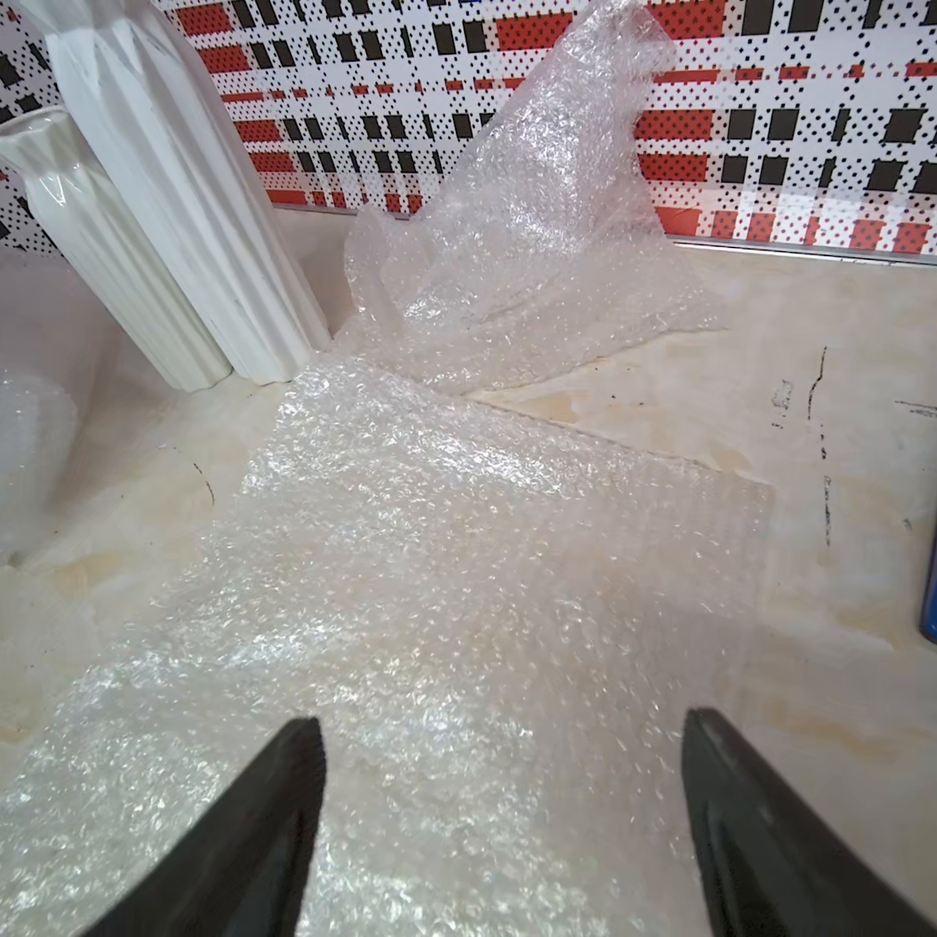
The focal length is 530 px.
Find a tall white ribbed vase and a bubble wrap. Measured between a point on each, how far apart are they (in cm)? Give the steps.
Tall white ribbed vase: at (140, 92), depth ≈ 28.1 cm
Bubble wrap: at (472, 583), depth ≈ 28.7 cm
Offset across the image ≈ 30.5 cm
Depth offset = 28.7 − 28.1 = 0.6 cm
Total distance = √(offset across the image² + depth offset²) = √(30.5² + 0.6²) = 30.5 cm
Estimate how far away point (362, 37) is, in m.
0.490
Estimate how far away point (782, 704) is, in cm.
22.9
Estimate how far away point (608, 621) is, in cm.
26.3
